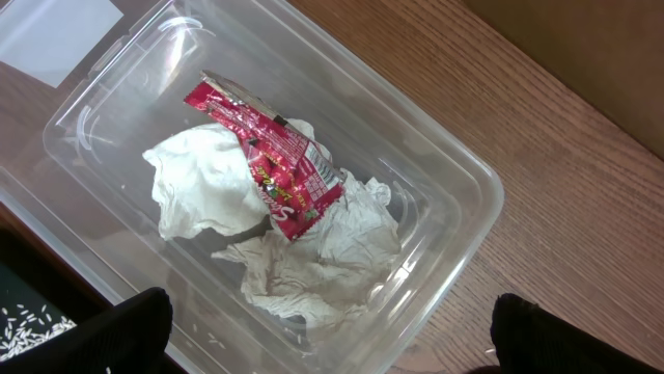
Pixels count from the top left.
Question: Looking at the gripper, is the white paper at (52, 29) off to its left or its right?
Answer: Left.

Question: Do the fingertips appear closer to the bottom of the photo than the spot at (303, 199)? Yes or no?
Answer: Yes.

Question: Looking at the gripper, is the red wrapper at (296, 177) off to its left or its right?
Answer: Left.

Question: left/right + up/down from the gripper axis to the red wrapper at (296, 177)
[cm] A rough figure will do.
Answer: Left 3 centimetres, then down 3 centimetres.

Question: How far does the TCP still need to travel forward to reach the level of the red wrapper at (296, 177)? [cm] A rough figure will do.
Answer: 15 centimetres.

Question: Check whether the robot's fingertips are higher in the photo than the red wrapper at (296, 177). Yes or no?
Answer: No.

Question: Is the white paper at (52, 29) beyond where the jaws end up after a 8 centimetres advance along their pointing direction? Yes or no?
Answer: Yes.

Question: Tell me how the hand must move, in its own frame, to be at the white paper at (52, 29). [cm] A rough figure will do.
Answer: Left 20 centimetres, then up 7 centimetres, then forward 20 centimetres.

